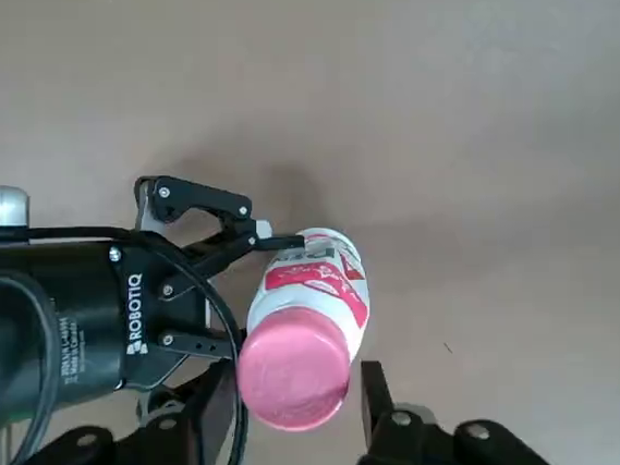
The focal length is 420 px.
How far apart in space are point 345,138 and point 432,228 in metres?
0.097

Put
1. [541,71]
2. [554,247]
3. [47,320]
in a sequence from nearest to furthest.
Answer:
[47,320] → [541,71] → [554,247]

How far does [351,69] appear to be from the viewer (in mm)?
312

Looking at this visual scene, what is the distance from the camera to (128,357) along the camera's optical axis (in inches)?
7.85

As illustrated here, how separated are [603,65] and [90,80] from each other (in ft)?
1.262

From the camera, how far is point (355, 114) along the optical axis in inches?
12.51

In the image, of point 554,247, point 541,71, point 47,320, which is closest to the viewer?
point 47,320

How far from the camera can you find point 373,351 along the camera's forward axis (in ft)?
1.151

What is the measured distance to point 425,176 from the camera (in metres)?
0.323

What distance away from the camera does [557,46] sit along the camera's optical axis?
0.983ft

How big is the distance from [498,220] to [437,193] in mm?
53

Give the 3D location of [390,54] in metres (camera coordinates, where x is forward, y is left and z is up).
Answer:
(0.309, -0.060, 0.132)

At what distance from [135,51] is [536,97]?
0.996 feet

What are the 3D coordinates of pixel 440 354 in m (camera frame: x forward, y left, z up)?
(0.348, -0.109, -0.102)

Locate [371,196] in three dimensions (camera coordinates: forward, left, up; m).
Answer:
(0.328, -0.048, 0.028)

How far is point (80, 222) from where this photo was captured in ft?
1.138

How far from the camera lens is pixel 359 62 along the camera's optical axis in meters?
0.311

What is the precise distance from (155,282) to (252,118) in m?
0.161

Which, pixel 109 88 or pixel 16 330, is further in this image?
pixel 109 88

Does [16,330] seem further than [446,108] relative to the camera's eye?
No

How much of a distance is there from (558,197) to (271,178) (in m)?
0.223

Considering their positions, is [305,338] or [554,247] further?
[554,247]

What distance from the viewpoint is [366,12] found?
0.305 metres
